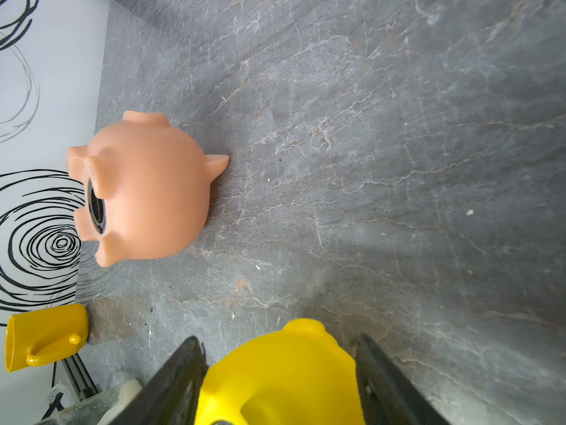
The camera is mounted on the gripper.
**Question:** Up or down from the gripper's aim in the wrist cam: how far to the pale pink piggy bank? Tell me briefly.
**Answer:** Go 2.2 centimetres up.

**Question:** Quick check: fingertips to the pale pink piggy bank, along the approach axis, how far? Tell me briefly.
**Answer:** Looks like 9.4 centimetres.

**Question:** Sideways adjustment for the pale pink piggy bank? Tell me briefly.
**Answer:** Should be 9.8 centimetres left.

